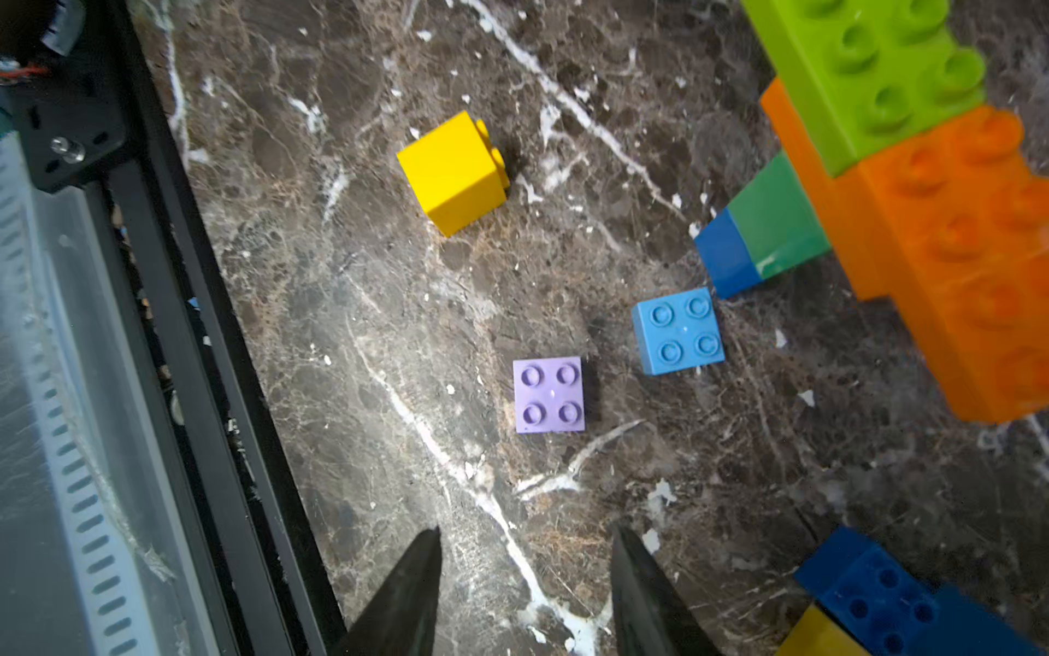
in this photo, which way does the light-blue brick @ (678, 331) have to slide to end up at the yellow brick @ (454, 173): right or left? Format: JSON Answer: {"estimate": "left"}
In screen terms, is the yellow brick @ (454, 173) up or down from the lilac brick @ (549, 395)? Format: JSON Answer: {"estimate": "up"}
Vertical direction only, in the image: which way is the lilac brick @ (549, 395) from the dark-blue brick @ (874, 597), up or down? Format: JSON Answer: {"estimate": "up"}
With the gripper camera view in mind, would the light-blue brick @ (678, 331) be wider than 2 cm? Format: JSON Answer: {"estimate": true}
